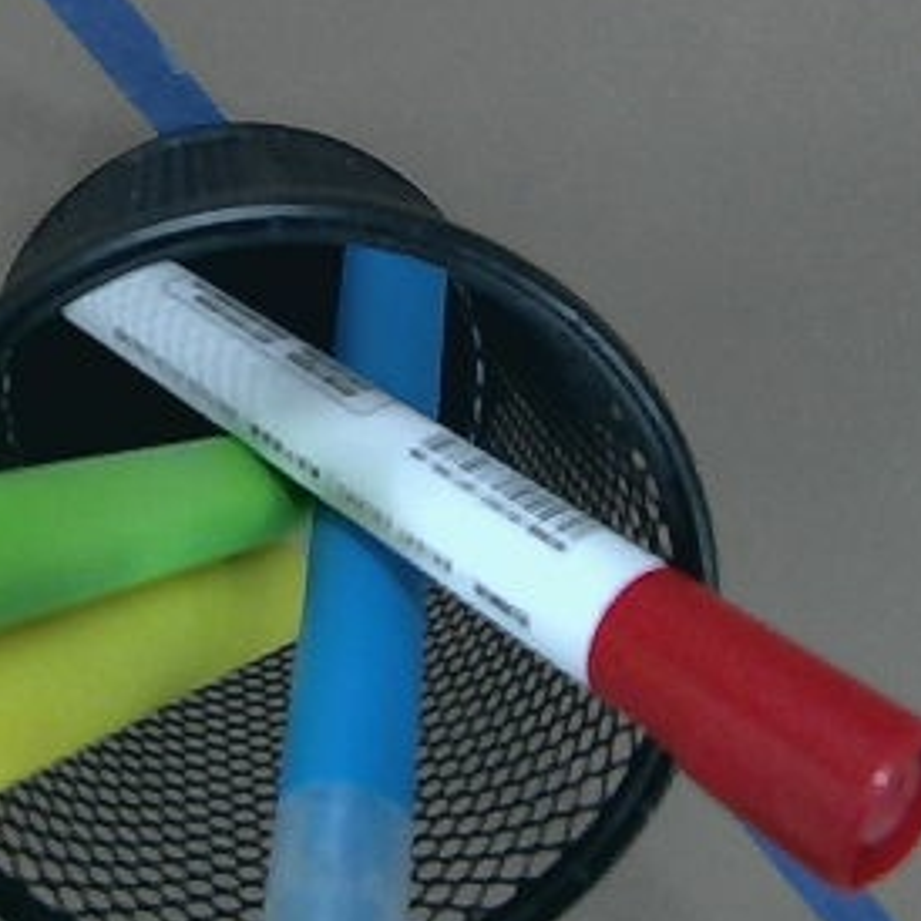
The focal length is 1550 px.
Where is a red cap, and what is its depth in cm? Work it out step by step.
Position in the image: (798, 747)
Edges: (718, 798), (806, 654)
Size in pixels = √((806 − 718)² + (798 − 654)²) = 169 px
Real size ≈ 1.5 cm
Depth = focal length × real size ÷ size in pixels = 1550 × 1.5 ÷ 169 = 13.8 cm
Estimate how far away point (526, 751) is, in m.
0.182
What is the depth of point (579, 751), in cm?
17.3
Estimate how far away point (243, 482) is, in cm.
18.4
